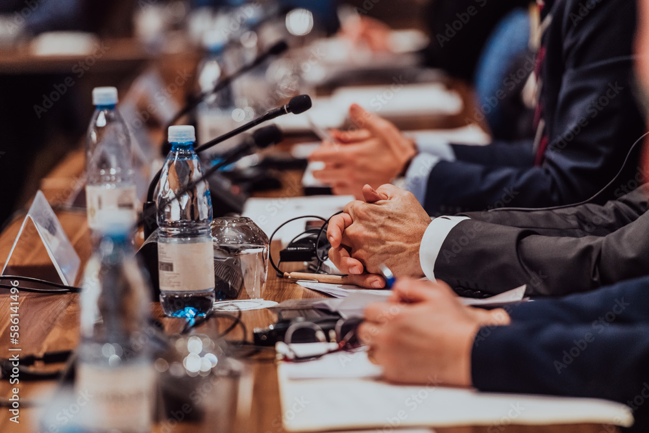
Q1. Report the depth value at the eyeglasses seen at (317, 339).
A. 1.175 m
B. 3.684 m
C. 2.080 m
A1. A

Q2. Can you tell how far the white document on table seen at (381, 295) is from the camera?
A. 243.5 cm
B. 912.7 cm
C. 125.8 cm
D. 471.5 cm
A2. C

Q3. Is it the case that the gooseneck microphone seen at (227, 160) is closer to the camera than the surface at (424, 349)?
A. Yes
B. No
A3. B

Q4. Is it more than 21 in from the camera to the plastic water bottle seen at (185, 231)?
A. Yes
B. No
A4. A

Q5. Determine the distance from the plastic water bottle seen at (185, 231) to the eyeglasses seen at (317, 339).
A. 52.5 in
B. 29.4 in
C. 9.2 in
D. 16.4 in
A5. C

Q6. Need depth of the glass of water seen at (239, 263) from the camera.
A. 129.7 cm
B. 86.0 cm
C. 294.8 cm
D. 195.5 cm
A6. A

